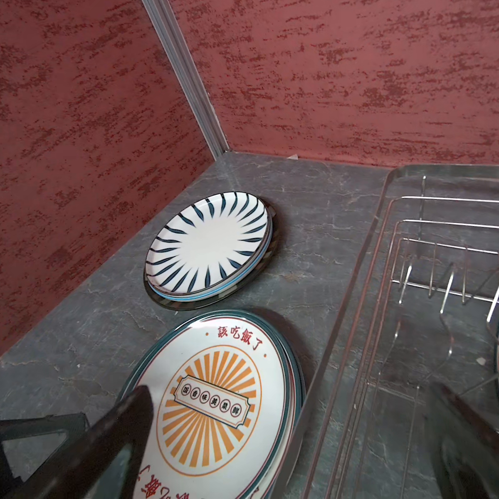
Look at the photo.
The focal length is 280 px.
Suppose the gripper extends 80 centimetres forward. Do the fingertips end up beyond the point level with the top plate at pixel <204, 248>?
Yes
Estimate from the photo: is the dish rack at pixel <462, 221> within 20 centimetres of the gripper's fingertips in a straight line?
No
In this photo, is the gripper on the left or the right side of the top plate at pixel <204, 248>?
right
